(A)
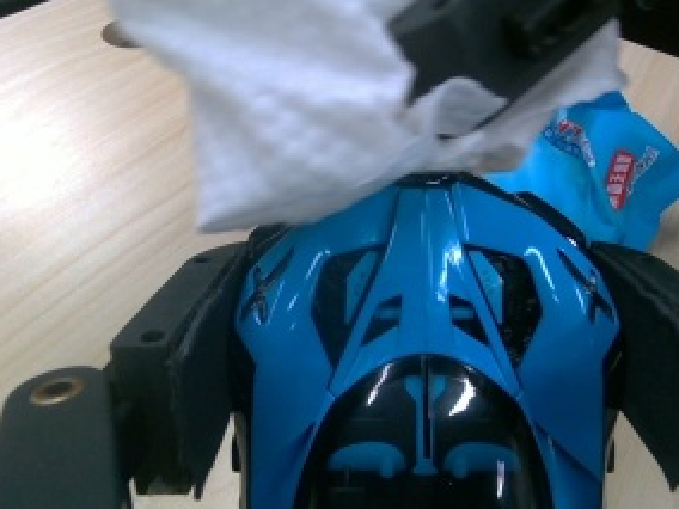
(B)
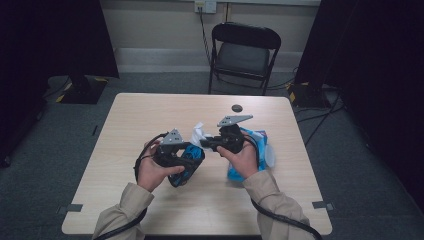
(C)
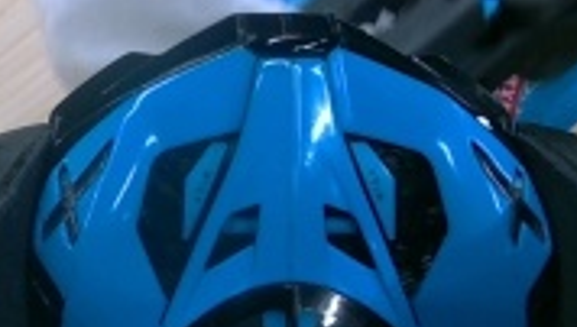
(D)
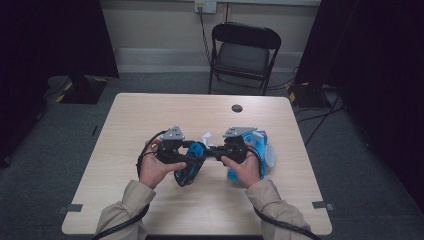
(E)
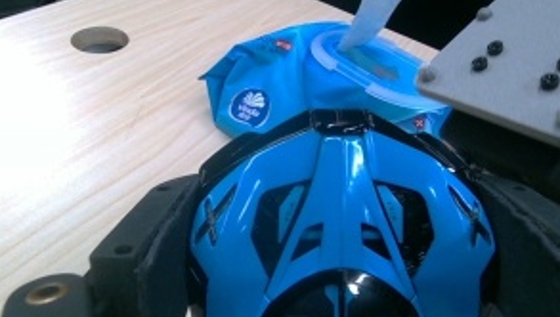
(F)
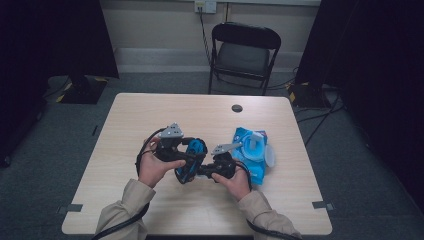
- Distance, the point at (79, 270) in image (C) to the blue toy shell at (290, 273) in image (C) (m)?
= 0.023
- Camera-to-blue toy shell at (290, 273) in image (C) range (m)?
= 0.076
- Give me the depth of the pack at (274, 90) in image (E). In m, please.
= 0.288
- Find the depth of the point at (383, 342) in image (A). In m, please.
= 0.076
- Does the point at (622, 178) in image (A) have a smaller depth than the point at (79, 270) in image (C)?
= No
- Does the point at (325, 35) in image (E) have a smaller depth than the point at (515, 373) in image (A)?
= No
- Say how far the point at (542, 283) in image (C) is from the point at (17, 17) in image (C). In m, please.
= 0.259
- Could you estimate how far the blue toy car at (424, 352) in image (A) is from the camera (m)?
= 0.075
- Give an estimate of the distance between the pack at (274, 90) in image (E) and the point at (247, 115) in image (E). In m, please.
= 0.027
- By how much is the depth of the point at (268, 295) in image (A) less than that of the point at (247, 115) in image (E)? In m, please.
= 0.216
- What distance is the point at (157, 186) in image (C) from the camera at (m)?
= 0.078
